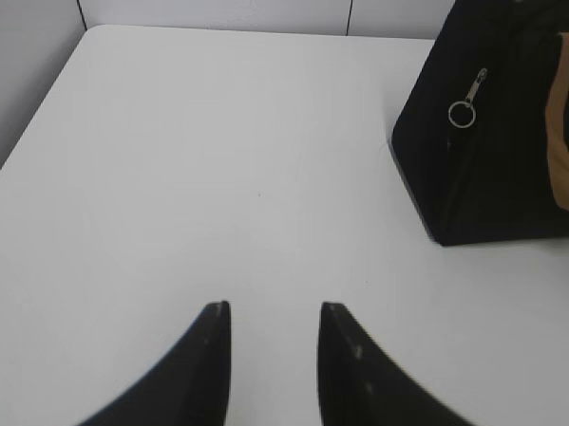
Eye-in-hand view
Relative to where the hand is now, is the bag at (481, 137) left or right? right
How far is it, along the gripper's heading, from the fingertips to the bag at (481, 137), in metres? 0.258
